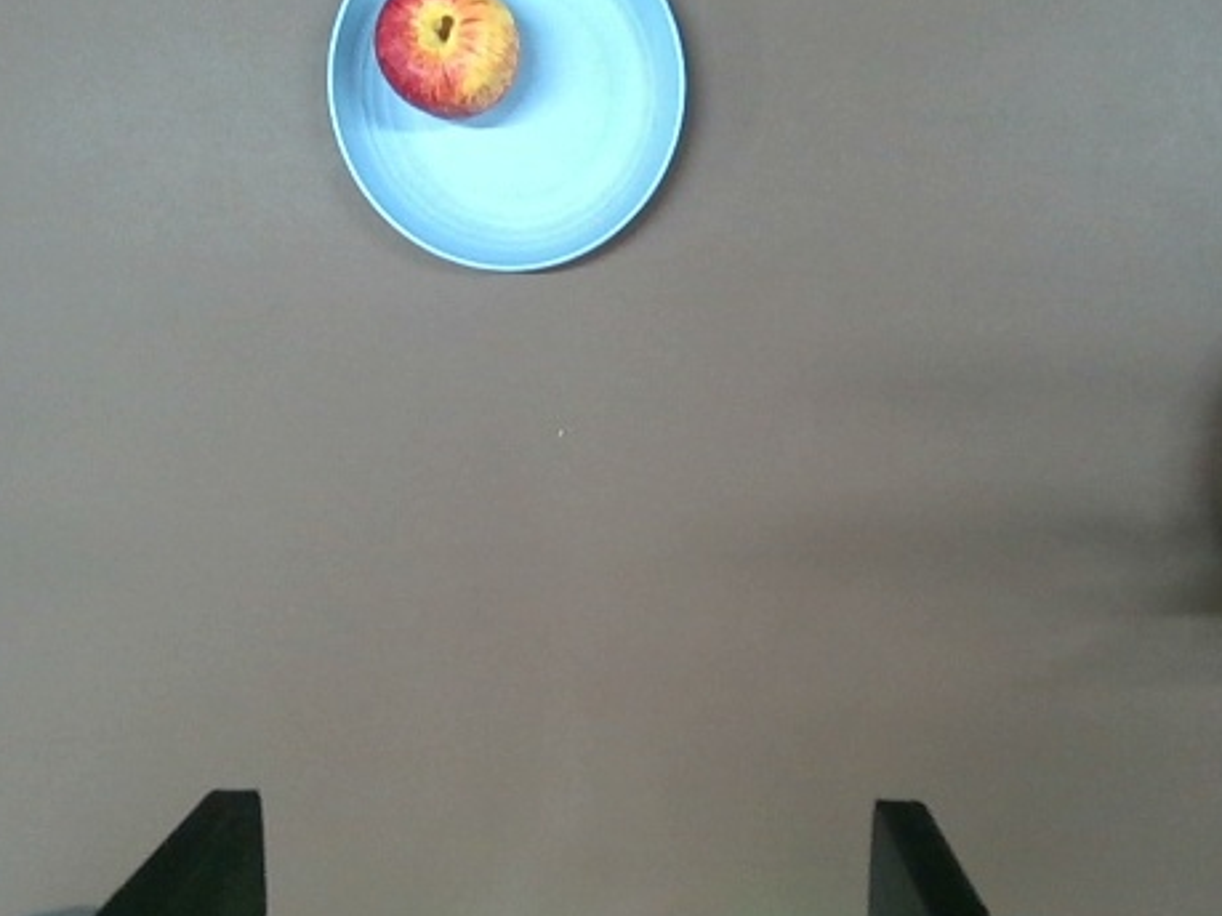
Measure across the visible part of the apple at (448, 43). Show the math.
Real size ≈ 7.2 cm
Endpoints: (376, 43), (517, 43)
Size in the image = 517 − 376 = 141 px
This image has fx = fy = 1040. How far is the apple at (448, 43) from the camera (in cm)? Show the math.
Depth = focal length × real size ÷ size in the image = 1040 × 7.2 ÷ 141 = 53.1 cm
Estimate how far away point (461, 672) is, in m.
0.67
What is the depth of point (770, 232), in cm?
60.1
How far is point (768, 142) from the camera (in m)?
0.59
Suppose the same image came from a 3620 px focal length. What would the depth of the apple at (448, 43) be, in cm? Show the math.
Depth = focal length × real size ÷ size in the image = 3620 × 7.2 ÷ 141 = 184.9 cm
